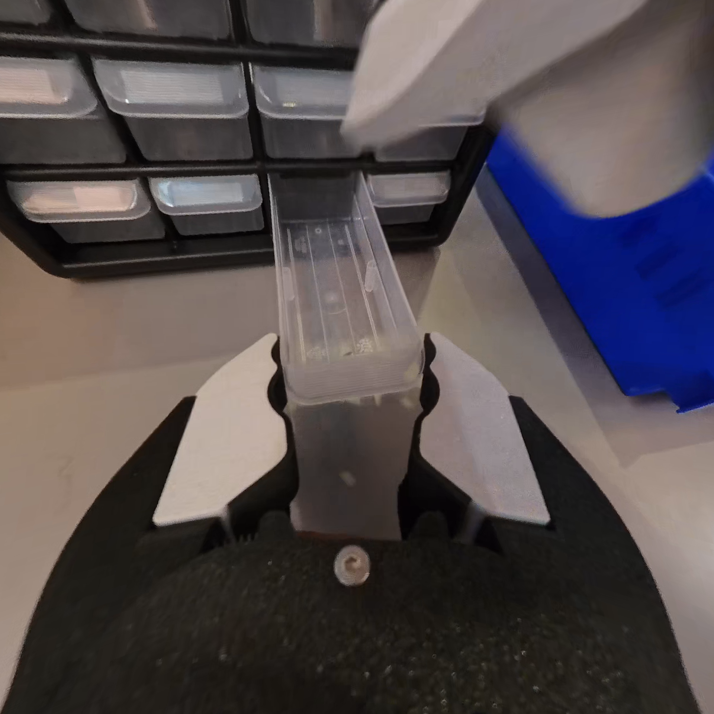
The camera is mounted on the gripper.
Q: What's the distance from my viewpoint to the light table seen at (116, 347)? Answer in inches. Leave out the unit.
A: 6.9
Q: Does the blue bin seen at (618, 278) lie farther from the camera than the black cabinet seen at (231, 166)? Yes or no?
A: Yes.
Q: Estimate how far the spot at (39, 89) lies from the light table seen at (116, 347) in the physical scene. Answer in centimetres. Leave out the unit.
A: 11.5
